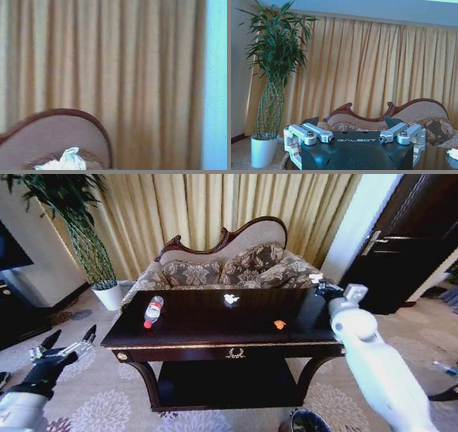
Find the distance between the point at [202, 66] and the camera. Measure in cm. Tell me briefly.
267 centimeters, roughly.
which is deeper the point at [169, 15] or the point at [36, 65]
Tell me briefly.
The point at [169, 15] is further.
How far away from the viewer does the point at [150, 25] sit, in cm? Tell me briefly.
I'd estimate 258 centimeters.
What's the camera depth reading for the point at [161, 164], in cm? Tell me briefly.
Around 244 centimeters.
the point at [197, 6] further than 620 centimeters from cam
No.
